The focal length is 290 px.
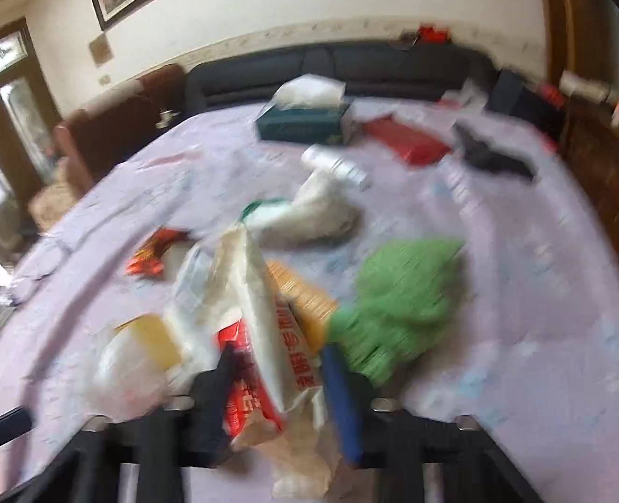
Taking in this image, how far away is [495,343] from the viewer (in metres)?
0.170

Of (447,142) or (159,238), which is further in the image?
(447,142)

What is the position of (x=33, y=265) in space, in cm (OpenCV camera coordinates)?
(-45.5, 1.1, 31.2)

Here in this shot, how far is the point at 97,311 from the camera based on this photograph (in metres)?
0.236

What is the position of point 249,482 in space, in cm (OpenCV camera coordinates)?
(-3.2, 13.6, 12.7)

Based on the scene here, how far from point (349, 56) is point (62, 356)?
1517mm

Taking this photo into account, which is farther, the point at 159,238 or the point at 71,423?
the point at 159,238

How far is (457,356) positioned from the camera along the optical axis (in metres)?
0.170

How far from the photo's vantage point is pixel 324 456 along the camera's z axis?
0.087 metres

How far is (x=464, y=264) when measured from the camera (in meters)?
0.225

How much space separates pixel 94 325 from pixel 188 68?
2.076 metres

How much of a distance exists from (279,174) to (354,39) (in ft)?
4.481

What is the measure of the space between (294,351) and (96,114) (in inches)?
68.06

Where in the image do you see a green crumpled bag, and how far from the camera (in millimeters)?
[406, 293], 149 millimeters

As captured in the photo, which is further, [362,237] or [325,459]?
[362,237]

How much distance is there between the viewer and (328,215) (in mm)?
250

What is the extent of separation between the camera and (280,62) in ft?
4.226

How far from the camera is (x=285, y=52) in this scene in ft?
4.205
